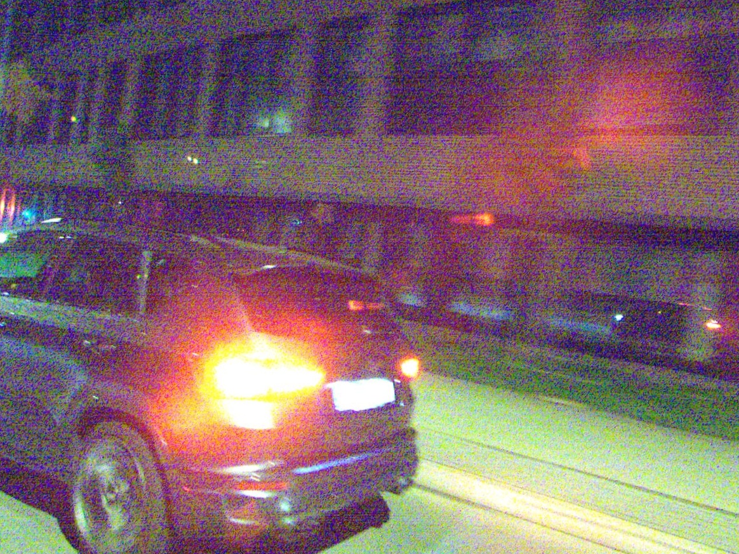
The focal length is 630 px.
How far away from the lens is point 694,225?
11583 mm

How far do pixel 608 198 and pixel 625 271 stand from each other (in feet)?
12.0

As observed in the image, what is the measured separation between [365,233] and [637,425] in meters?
11.1

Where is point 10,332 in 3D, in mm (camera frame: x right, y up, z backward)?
(-1938, -286, -3490)

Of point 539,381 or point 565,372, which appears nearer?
point 539,381

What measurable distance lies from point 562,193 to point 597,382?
286 cm

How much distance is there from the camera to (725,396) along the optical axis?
30.0ft

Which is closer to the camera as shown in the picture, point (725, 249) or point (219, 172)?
point (725, 249)

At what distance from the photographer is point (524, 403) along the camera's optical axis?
24.5ft

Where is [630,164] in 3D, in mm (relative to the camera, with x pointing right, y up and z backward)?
(4719, 1970, -11093)

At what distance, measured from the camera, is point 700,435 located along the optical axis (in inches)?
273

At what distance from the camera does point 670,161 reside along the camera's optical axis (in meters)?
10.7

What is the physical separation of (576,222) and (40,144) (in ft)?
80.2

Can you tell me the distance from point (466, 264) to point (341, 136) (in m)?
4.68

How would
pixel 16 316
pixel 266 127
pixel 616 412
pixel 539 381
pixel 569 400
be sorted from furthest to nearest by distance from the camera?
pixel 266 127 > pixel 539 381 > pixel 569 400 > pixel 616 412 > pixel 16 316

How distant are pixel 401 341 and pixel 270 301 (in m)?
0.66

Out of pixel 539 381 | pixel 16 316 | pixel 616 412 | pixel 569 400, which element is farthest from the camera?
pixel 539 381

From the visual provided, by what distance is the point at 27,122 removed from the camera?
29.9 meters

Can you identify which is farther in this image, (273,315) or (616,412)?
(616,412)

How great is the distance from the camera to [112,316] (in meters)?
3.53

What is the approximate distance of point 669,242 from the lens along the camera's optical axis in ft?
40.5

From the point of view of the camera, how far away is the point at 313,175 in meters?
15.9

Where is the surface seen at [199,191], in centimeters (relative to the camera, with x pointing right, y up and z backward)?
(-546, 266, -2054)
